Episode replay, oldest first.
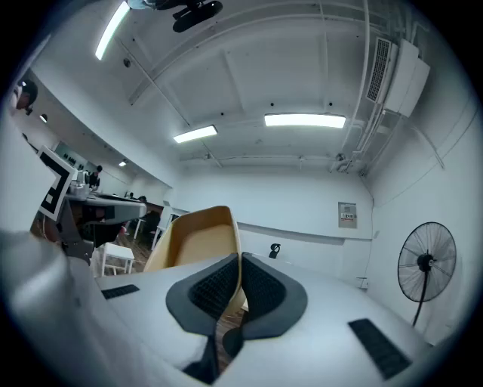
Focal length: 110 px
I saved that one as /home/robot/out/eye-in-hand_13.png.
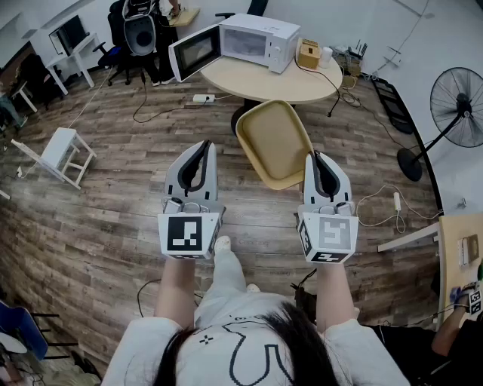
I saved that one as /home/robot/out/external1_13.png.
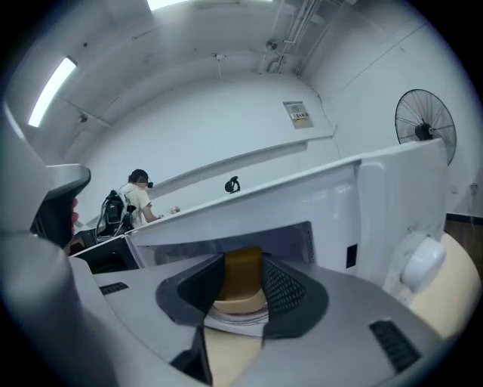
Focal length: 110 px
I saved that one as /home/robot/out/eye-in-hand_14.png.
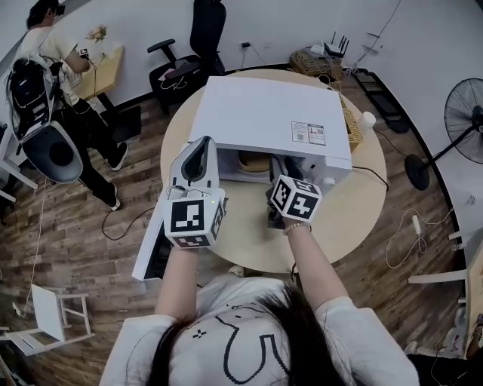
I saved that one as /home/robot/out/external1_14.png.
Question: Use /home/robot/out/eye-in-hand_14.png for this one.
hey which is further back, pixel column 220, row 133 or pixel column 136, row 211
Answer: Pixel column 220, row 133.

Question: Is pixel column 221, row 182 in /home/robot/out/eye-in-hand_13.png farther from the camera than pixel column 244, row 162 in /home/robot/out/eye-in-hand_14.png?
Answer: Yes.

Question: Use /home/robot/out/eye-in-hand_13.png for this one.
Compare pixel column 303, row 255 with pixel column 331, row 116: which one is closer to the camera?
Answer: Pixel column 331, row 116.

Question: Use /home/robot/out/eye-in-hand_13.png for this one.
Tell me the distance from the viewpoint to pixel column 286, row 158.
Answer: 2.56 m.

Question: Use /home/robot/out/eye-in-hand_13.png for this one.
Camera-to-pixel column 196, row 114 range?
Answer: 2.23 m.

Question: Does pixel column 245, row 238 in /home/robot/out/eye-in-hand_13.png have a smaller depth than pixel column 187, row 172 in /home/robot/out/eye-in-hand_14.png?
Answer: No.

